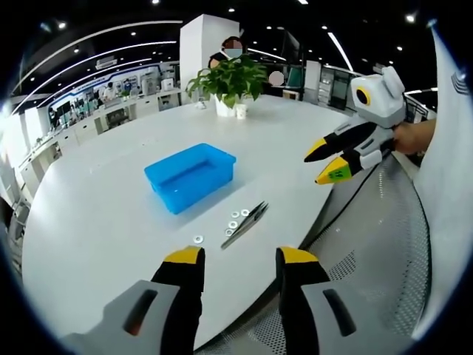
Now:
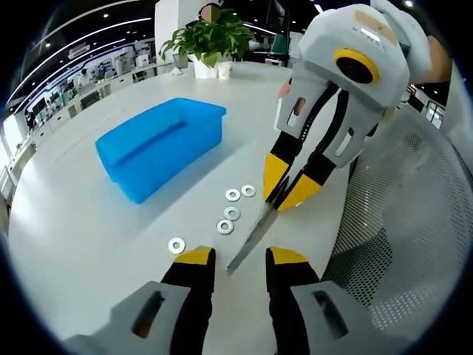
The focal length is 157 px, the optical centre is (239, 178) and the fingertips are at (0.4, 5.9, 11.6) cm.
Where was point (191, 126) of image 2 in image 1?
[212, 166]
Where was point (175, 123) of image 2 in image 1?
[201, 162]
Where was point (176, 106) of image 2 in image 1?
[202, 150]
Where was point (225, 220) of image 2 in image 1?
[229, 229]
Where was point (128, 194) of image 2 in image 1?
[169, 206]
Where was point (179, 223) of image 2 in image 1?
[201, 228]
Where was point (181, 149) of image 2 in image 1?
[206, 184]
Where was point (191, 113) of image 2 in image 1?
[212, 157]
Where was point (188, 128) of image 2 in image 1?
[210, 168]
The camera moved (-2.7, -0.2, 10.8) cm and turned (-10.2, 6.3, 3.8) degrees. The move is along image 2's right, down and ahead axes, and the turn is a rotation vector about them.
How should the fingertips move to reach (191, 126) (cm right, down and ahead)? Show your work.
Same point in image 1: (212, 166)
Lens distortion: too large to triangulate
Depth by eye ≈ 16.6 cm
Right of the camera ≈ -5.6 cm
Down from the camera ≈ -6.0 cm
Offset = (right, down, depth) - fingertips = (-5.6, -6.0, 16.6) - (0.4, 5.9, 11.6) = (-6.0, -11.9, 5.0) cm
If I closed now, would that point be between the fingertips? no
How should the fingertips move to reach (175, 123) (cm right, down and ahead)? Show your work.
Same point in image 1: (201, 162)
Lens distortion: too large to triangulate
Depth by eye ≈ 25.8 cm
Right of the camera ≈ -11.8 cm
Down from the camera ≈ -10.1 cm
Offset = (right, down, depth) - fingertips = (-11.8, -10.1, 25.8) - (0.4, 5.9, 11.6) = (-12.2, -16.0, 14.2) cm
If I closed now, would that point be between the fingertips? no
